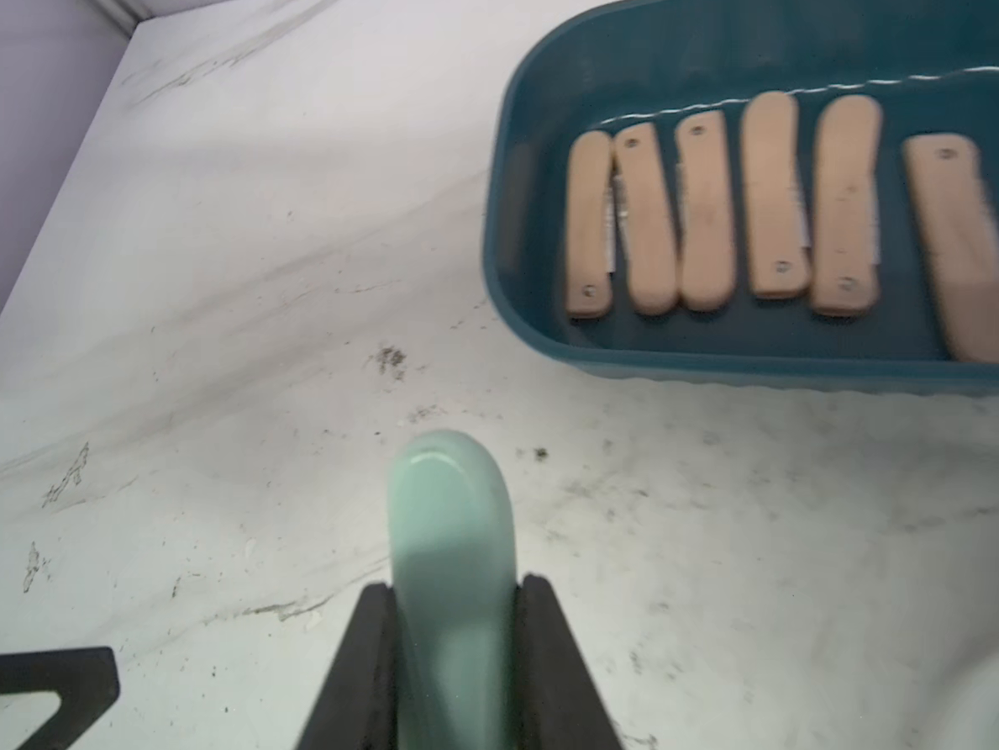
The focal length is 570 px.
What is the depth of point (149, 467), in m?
0.363
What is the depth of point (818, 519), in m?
0.216
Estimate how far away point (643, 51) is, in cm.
29.1
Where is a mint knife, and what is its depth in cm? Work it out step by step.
Position in the image: (444, 513)
Edges: (399, 620), (513, 616)
Size in pixels = sqrt((513 - 399)^2 + (620 - 616)^2) = 114 px
True size ≈ 1.8 cm
Distance = focal length * true size / size in pixels = 570 * 1.8 / 114 = 9.0 cm
